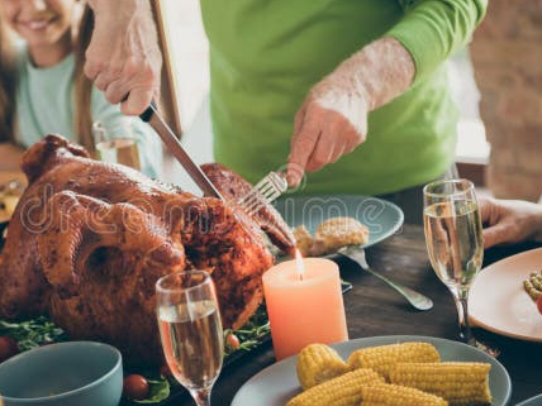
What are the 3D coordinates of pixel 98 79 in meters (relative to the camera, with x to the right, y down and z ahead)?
(-0.33, -0.24, 1.93)

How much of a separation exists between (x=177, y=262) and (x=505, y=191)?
292 cm

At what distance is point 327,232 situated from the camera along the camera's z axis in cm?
189

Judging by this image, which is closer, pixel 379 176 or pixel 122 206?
pixel 122 206

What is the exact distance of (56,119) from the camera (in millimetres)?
3467

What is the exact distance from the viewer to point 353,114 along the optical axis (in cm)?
184

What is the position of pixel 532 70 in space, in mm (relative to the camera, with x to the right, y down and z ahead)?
(995, -507, 3958)

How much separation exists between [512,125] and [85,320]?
285cm

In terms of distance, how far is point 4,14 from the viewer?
3.44m

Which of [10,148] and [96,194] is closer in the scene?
[96,194]

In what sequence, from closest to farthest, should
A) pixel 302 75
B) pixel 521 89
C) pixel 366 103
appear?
1. pixel 366 103
2. pixel 302 75
3. pixel 521 89

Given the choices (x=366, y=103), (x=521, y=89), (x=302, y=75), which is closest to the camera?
(x=366, y=103)

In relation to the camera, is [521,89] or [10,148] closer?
[10,148]

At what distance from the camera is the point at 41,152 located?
1998 mm

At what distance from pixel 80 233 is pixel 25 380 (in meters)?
0.25

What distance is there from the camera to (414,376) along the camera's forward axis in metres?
1.33

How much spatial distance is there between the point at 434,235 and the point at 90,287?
541mm

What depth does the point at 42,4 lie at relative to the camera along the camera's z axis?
3.32 meters

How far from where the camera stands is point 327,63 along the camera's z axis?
7.67 ft

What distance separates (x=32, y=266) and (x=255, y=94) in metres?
0.83

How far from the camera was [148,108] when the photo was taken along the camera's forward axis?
1.87m

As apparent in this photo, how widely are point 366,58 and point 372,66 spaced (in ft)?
0.07

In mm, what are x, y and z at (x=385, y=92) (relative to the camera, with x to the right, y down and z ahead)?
(221, -213, 1989)
